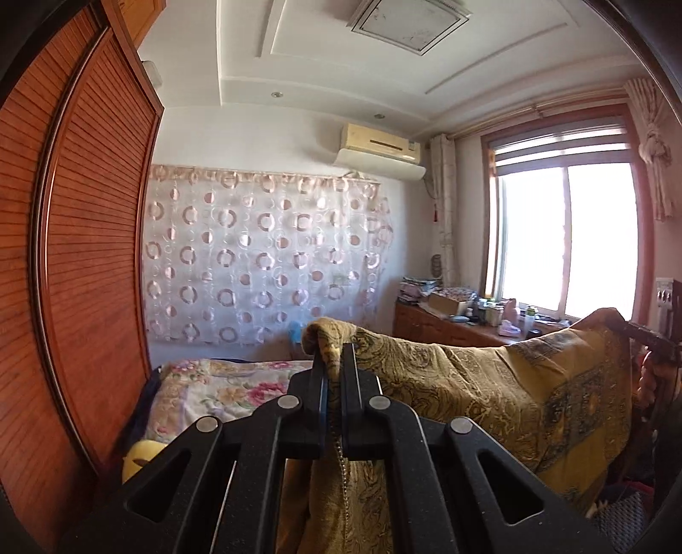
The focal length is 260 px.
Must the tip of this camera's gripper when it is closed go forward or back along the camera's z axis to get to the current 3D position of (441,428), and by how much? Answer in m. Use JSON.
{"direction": "back", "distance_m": 0.063}

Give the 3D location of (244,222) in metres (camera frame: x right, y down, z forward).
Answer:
(-0.676, -0.481, 1.857)

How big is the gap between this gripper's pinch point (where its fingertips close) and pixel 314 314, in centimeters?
203.8

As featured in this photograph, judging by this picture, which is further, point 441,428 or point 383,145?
point 383,145

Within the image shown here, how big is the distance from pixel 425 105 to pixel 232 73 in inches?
60.11

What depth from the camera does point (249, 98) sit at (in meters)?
1.66

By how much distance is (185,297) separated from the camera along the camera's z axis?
1.77m

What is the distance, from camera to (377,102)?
1.75 metres

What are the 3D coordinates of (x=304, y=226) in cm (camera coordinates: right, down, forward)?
(-23.8, -47.0, 202.3)

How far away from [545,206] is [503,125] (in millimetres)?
741

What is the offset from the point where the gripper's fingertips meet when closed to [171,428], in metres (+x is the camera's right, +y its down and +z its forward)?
(-0.558, 0.448, 0.553)

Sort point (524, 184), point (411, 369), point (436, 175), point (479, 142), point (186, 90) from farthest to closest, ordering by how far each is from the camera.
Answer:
point (436, 175), point (479, 142), point (524, 184), point (186, 90), point (411, 369)

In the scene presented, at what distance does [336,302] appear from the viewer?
2.20 m

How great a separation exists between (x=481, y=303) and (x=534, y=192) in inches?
38.92

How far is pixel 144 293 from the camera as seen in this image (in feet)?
5.43

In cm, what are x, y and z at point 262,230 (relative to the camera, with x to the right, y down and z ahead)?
(-54.1, -42.8, 191.6)

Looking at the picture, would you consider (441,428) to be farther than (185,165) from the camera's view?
No

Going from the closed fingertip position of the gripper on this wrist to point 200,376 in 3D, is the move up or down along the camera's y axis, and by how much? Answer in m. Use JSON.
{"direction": "down", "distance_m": 0.405}

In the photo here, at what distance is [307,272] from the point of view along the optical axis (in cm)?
208.5

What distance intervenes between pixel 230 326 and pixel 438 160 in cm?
228.3

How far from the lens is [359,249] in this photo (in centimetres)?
219.6

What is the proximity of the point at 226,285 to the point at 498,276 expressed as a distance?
2.15 meters

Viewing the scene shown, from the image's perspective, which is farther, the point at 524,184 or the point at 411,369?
the point at 524,184

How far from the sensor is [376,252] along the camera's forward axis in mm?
2252

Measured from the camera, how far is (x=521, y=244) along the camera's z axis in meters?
1.66

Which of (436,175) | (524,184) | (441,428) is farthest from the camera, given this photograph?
(436,175)

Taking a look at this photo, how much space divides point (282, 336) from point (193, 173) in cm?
147.5
